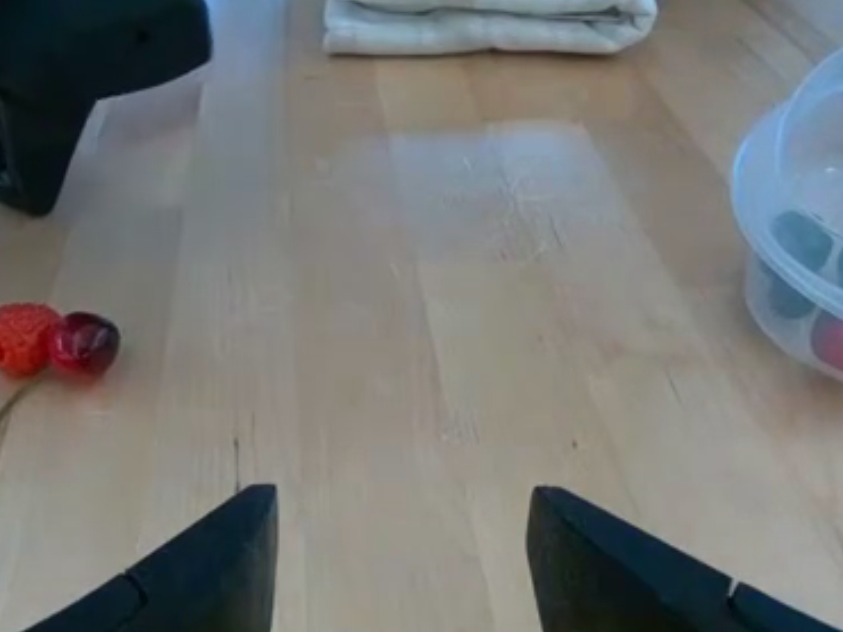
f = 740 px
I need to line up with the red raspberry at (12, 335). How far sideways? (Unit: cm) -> I'd say 11.7cm left.
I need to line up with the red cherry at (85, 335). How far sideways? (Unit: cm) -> I'd say 9.3cm left.
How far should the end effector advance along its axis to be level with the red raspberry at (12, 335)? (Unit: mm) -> 132mm more.
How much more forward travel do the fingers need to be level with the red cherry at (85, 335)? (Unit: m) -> About 0.131m, forward only.
